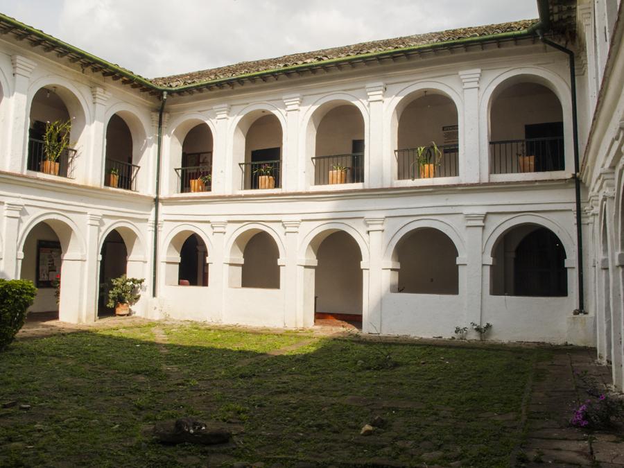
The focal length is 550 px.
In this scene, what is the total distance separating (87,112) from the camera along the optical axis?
44.2 feet

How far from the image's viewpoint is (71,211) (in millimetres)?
13078

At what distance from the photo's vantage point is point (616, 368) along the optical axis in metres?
6.54

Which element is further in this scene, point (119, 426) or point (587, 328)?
point (587, 328)

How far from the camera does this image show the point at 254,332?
12.5 m

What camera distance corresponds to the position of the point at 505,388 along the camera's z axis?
7.04 meters

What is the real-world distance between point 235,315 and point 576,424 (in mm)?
10008

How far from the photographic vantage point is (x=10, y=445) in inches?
181

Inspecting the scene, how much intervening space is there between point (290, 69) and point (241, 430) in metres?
9.66

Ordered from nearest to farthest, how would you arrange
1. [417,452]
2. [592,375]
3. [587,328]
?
[417,452], [592,375], [587,328]

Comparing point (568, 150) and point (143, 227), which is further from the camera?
point (143, 227)

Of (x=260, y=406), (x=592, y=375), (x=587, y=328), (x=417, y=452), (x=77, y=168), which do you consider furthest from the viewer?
(x=77, y=168)

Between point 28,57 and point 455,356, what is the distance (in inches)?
422

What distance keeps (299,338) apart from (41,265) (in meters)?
8.42

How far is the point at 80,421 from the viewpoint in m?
5.44

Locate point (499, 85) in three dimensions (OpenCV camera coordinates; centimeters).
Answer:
(401, -317, 1180)

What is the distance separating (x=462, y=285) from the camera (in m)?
11.7

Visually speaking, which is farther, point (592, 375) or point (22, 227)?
point (22, 227)

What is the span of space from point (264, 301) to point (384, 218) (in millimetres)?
3715

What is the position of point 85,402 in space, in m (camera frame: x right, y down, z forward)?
(-2.54, 1.89, 6.21)

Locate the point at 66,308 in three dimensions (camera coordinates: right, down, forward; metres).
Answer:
(-5.91, 1.80, 13.31)

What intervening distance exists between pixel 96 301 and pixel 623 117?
40.2 ft

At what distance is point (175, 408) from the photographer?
612cm
